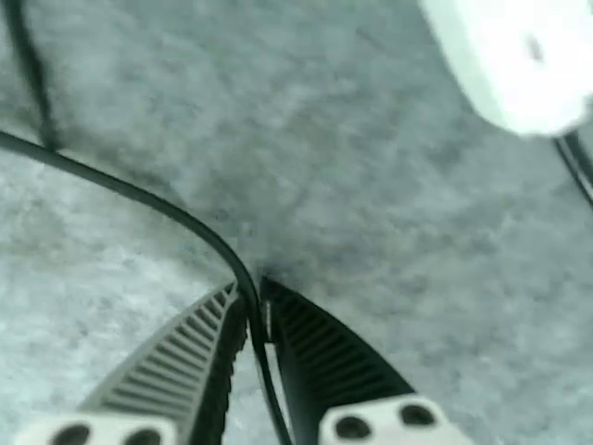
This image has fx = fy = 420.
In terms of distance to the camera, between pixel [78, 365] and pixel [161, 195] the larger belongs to pixel [78, 365].
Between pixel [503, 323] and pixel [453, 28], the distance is 8.9 cm.
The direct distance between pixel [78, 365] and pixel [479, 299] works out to 12.4 cm.
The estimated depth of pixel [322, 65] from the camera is 9.7 cm.
